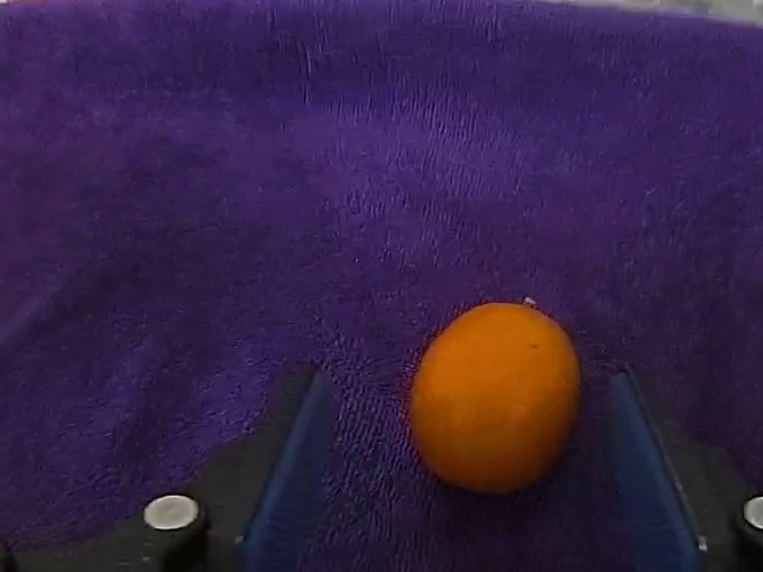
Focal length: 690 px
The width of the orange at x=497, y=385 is 3.0cm.
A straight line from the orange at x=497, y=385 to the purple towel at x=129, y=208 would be 12.4cm long.
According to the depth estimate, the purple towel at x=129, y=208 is 18.1cm from the camera.
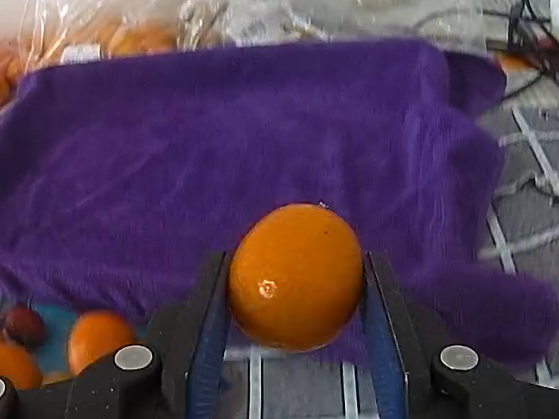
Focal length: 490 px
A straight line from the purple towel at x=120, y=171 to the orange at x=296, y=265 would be 25.4cm long.
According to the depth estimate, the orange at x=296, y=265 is 10.1cm from the camera.
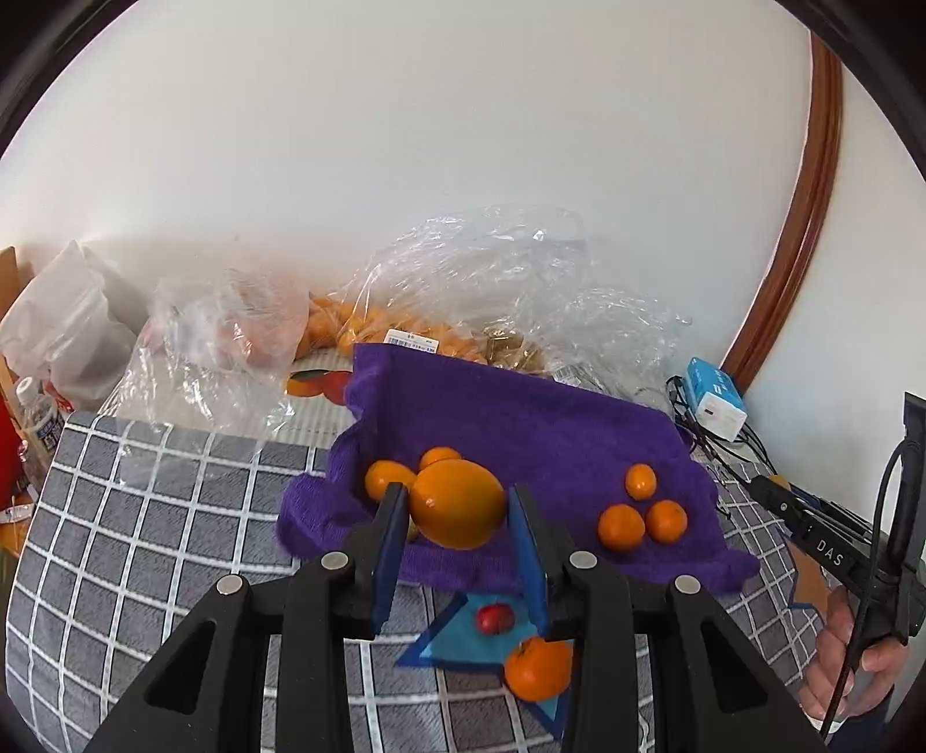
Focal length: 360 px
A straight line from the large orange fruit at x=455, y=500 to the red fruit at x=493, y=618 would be 12.4cm long.
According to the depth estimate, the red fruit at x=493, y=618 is 18.2cm from the camera.
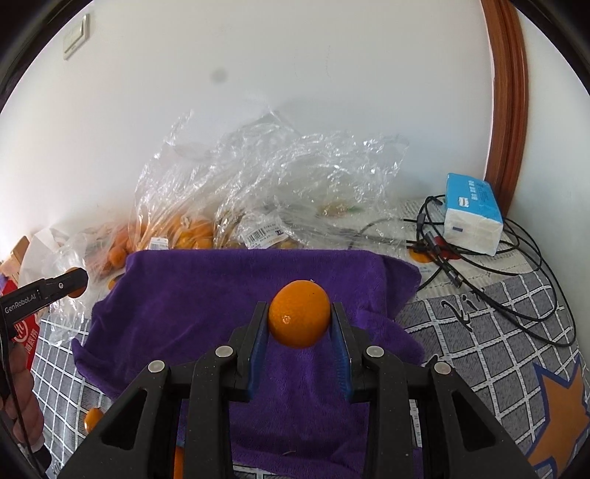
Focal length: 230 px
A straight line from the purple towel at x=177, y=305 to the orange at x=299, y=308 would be 21.5cm long.
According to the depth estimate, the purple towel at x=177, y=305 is 24.8cm from the camera.
